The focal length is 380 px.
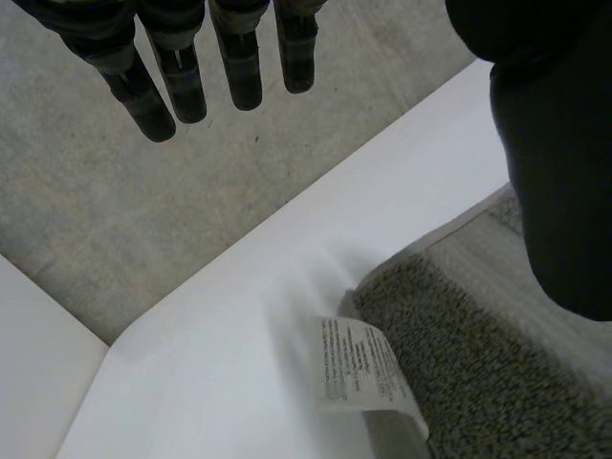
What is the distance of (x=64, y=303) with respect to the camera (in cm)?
52.8

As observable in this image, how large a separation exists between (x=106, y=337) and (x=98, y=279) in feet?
0.292

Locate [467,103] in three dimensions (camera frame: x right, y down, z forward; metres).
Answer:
(0.186, -0.150, 0.432)

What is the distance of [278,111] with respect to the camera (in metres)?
0.522

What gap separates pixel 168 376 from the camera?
33.1 cm

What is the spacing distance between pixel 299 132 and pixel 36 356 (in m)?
0.426

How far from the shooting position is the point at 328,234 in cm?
35.9

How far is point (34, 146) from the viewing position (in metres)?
0.470

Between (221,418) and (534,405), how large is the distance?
18.0cm

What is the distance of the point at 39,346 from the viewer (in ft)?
1.420

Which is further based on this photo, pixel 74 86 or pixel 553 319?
pixel 74 86

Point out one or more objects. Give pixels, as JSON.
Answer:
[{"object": "white label", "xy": [363, 368]}]

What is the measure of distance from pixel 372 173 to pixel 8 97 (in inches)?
17.60

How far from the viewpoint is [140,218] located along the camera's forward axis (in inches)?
20.56

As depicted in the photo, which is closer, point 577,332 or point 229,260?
point 577,332

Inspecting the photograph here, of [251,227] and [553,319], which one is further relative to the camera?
[251,227]

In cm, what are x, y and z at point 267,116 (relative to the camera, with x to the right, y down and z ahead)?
(-5.5, -16.2, 52.1)

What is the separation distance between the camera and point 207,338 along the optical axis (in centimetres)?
34.2
